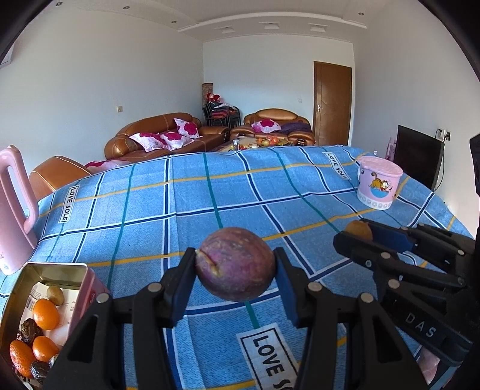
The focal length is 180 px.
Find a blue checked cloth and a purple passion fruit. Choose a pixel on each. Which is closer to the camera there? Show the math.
Blue checked cloth: pixel (210, 195), depth ≈ 30.7 cm
Purple passion fruit: pixel (235, 264), depth ≈ 9.2 cm
Comparison: 9.2 < 30.7
Answer: purple passion fruit
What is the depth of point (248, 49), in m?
3.042
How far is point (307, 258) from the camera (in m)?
0.200
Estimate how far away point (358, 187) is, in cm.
32.4
